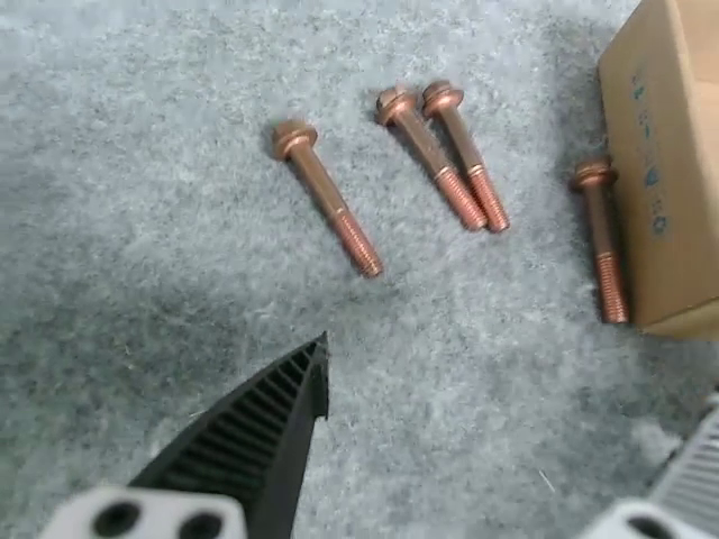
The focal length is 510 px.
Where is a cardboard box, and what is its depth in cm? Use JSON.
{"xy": [660, 64], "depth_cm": 22.4}
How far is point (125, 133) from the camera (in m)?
0.23
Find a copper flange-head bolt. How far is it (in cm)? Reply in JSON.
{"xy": [293, 137], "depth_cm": 22.2}
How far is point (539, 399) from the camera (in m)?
0.20
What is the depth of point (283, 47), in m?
0.26
